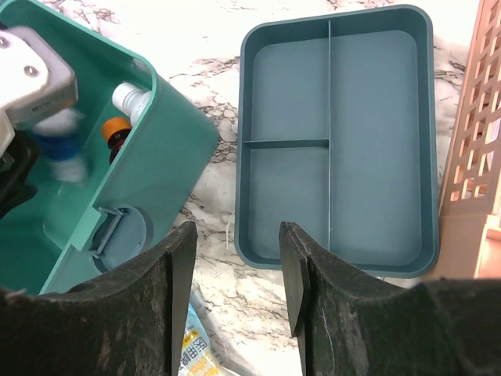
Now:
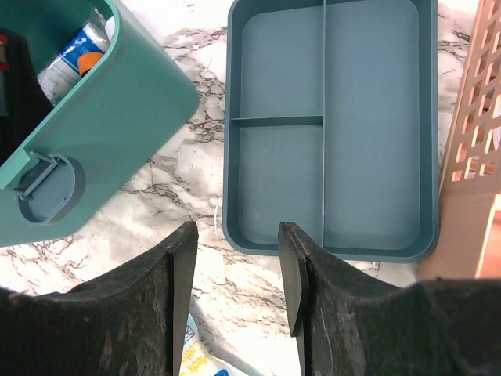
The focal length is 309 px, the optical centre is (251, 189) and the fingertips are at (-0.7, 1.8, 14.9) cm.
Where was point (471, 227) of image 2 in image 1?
[467, 244]
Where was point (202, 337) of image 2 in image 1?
[213, 349]
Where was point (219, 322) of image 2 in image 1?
[230, 334]
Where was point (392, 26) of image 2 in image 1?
[393, 56]
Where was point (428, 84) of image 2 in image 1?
[426, 111]
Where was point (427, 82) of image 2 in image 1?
[425, 108]
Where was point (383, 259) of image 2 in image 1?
[387, 274]
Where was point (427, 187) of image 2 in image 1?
[428, 206]
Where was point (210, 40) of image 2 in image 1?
[223, 68]
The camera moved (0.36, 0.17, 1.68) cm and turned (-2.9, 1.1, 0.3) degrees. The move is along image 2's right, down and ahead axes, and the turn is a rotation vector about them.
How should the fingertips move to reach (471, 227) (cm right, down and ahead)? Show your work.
Match in image 1: (467, 244)
Lens distortion: small
Without the rotation = (467, 244) rotated by (2.9, -1.1, -0.3) degrees = (457, 226)
Disparity in x = 457 - 471 = -14 px
Pixels from centre = 457 - 251 = 206 px
Depth = (focal length * move right - pixels from centre * move ahead) / disparity = (309 * 0.36 - 206 * 1.68) / (-14) = (111.24 - 346.08) / (-14) = -234.84 / (-14) = 16.8 cm
Right of the camera = (x - centre x) * depth / focal length = (471 - 251) * 16.8 / 309 = 12.0 cm
Down from the camera = (y - centre y) * depth / focal length = (227 - 189) * 16.8 / 309 = 2.1 cm
Offset = (right, down, depth) - fingertips = (12.0, 2.1, 16.8) - (-0.7, 1.8, 14.9) = (12.7, 0.3, 1.9) cm
Between the fingers? no
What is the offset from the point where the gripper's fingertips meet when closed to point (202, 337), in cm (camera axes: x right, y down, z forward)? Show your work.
Match in image 1: (213, 349)
Lens distortion: small
Without the rotation = (213, 349) rotated by (2.9, -1.1, -0.3) degrees = (209, 330)
Disparity in x = 209 - 202 = 7 px, too small to triangulate
Estimated depth ≈ 27.4 cm
Right of the camera ≈ -4.5 cm
Down from the camera ≈ 13.2 cm
Offset = (right, down, depth) - fingertips = (-4.5, 13.2, 27.4) - (-0.7, 1.8, 14.9) = (-3.8, 11.4, 12.5) cm
Between the fingers? no
